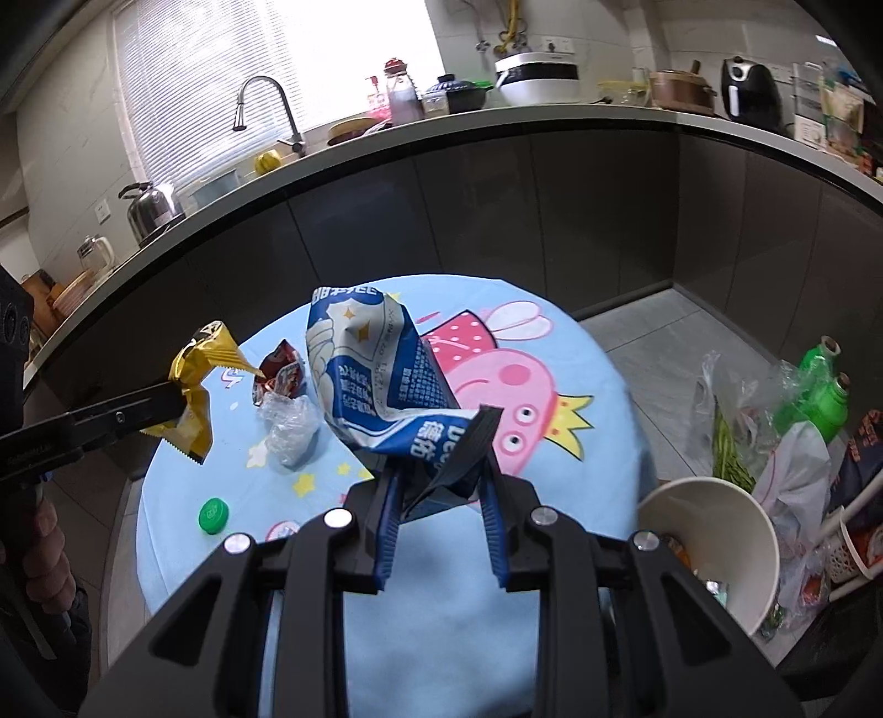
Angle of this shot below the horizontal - 38°
